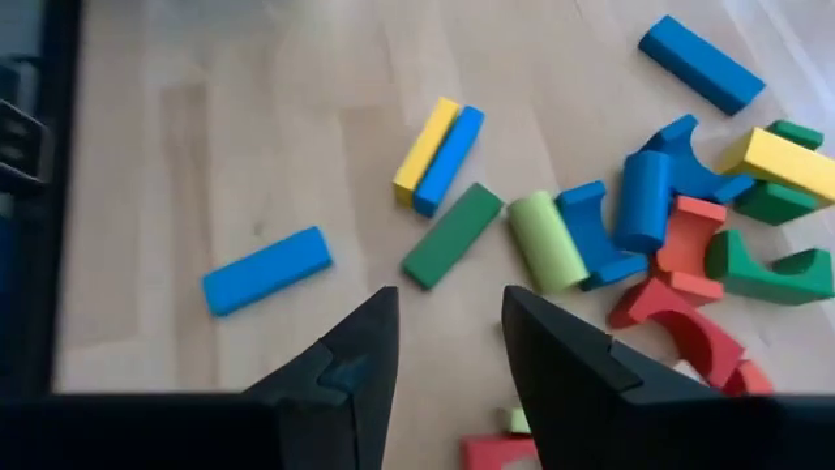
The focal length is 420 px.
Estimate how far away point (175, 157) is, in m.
0.29
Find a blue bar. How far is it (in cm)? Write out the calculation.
Location: (258, 274)
Edge pixels: (206, 299), (325, 244)
Size in the image = √((325 - 206)² + (299 - 244)²) = 131 px
Actual size ≈ 7.5 cm
Distance from the camera = focal length · actual size / size in the image = 420 · 7.5 / 131 = 24.0 cm
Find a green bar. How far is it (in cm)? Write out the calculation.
Location: (474, 210)
Edge pixels: (413, 279), (491, 192)
Size in the image = √((491 - 413)² + (279 - 192)²) = 117 px
Actual size ≈ 7.5 cm
Distance from the camera = focal length · actual size / size in the image = 420 · 7.5 / 117 = 26.9 cm
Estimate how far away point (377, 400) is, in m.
0.07
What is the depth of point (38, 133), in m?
0.27
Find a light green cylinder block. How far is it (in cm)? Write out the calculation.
Location: (543, 236)
Edge pixels: (526, 199), (566, 287)
Size in the image = √((566 - 526)² + (287 - 199)²) = 97 px
Actual size ≈ 5.8 cm
Distance from the camera = focal length · actual size / size in the image = 420 · 5.8 / 97 = 25.1 cm
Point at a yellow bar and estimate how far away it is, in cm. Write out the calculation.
Location: (424, 148)
Edge pixels: (398, 200), (448, 100)
Size in the image = √((448 - 398)² + (200 - 100)²) = 112 px
Actual size ≈ 7.6 cm
Distance from the camera = focal length · actual size / size in the image = 420 · 7.6 / 112 = 28.5 cm
